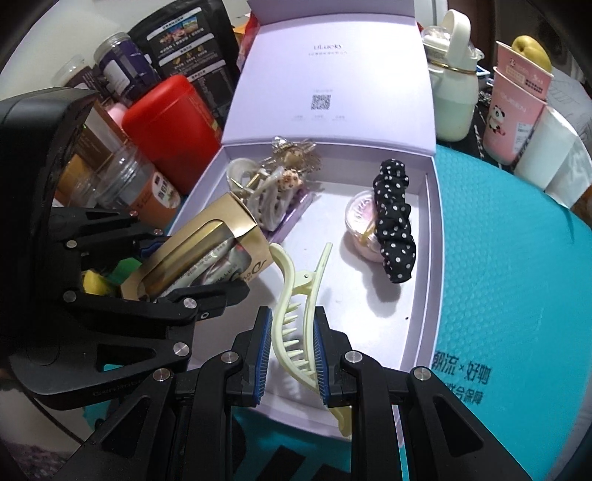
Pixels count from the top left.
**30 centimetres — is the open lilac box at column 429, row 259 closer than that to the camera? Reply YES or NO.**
YES

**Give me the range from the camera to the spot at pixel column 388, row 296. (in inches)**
about 6.9 inches

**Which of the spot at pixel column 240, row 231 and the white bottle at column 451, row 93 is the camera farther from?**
the white bottle at column 451, row 93

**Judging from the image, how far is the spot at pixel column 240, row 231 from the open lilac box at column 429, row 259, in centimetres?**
about 13.3 centimetres

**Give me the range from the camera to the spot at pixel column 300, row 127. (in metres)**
about 0.198 metres

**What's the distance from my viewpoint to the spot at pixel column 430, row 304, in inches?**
about 5.1 inches

